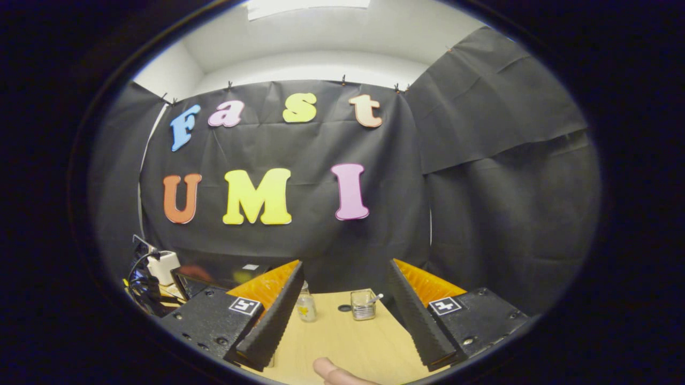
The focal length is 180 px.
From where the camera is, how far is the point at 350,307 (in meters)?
0.515

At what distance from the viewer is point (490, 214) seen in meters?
0.486

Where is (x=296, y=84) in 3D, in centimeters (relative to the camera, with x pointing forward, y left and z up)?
(88.0, 31.9, 84.5)

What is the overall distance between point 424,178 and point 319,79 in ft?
3.418

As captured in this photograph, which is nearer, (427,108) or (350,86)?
(427,108)

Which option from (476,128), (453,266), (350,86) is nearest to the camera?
(476,128)

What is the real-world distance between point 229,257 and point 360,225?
2.260 feet

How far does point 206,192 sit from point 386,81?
1.527 meters

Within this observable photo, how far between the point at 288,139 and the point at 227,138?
0.368 meters

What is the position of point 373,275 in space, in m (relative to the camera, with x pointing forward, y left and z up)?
(0.807, -0.153, -0.470)

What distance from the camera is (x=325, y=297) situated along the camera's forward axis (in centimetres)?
61.3

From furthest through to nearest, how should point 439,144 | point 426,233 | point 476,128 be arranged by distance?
point 426,233
point 439,144
point 476,128

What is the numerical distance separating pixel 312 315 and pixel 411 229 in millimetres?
682

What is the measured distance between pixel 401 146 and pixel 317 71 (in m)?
0.921

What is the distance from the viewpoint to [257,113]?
0.810 m

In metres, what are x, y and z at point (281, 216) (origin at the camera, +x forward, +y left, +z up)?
(0.766, 0.297, -0.107)

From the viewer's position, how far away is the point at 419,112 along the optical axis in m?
0.895

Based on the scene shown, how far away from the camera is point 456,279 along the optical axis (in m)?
0.606

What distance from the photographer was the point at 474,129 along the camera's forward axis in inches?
20.60

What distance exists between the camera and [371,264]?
0.815 m

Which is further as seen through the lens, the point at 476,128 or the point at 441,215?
the point at 441,215

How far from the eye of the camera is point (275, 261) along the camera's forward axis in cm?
72.1

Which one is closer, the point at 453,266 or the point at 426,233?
the point at 453,266
